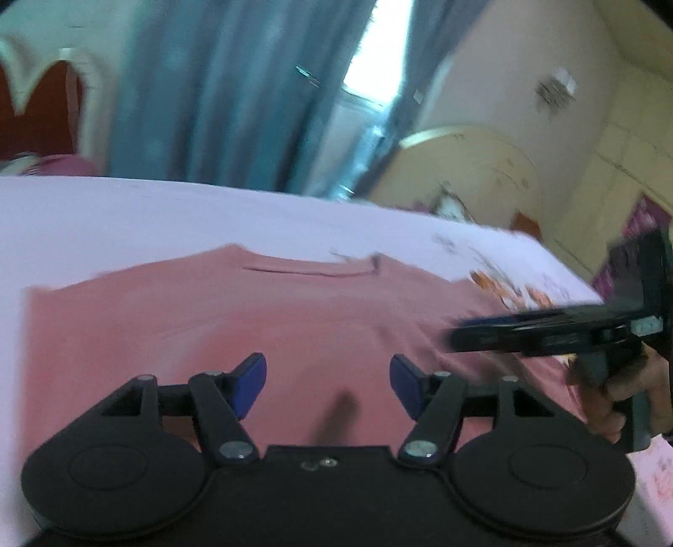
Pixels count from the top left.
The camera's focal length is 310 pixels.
Query: Estimate the camera's range to point column 575, row 337. Report lengths in cm. Digits only.
Result: 16.0
Query: Tell me the distance between the camera and point column 438, row 142. Report lengths in cm. Digits only.
Result: 143.1
Query: Give me the range from the camera to point column 502, row 292. Report lengths in cm. Digits only.
Result: 47.1
